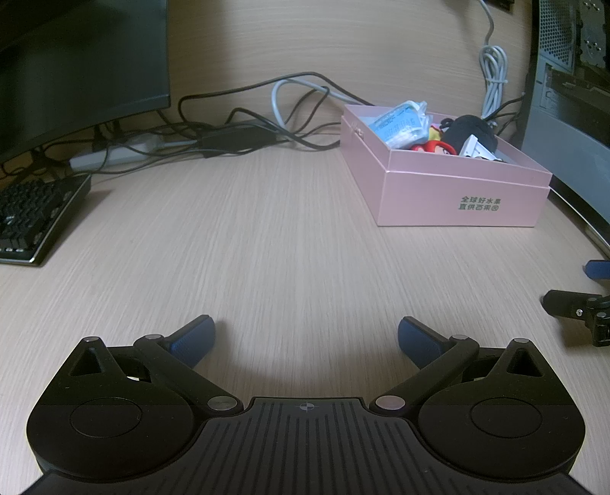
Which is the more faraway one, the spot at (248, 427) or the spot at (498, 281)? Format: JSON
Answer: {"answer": "spot at (498, 281)"}
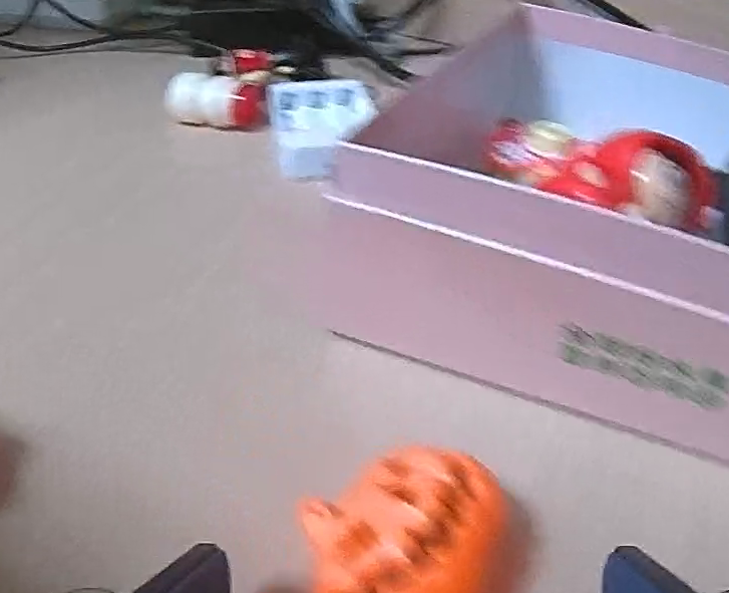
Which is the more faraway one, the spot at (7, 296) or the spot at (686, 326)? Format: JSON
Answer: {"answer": "spot at (7, 296)"}
